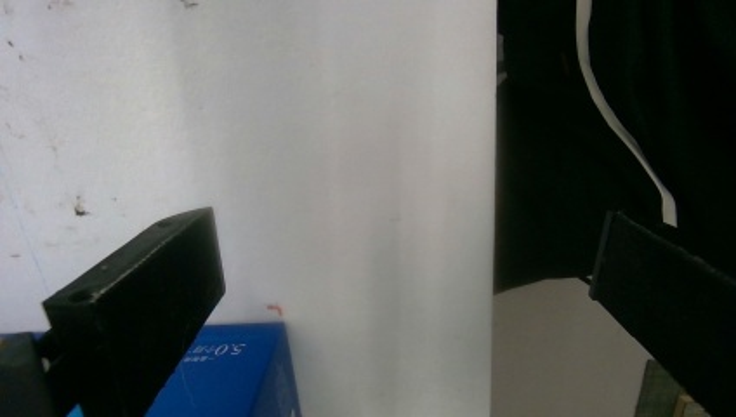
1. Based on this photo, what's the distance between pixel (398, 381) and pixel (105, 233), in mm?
Around 220 mm.
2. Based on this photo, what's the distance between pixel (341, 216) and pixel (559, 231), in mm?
Around 210 mm.
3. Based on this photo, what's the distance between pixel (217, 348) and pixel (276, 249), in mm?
Around 71 mm.
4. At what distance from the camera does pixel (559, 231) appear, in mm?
Around 330 mm.
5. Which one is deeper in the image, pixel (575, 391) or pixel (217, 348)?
Pixel (575, 391).
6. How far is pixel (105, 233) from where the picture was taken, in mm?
Around 238 mm.
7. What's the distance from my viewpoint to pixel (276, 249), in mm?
Around 240 mm.
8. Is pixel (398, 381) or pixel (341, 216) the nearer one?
Pixel (341, 216).
